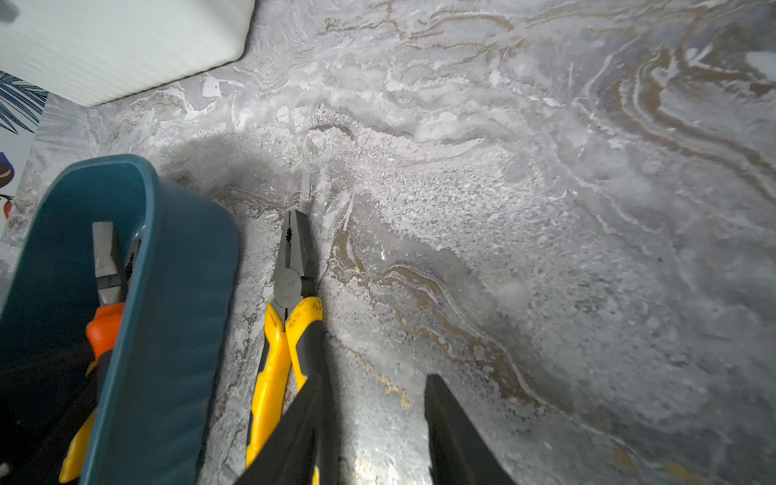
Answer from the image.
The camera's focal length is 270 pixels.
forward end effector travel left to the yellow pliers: 5.1 cm
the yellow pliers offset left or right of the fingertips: 4.4 cm to the left
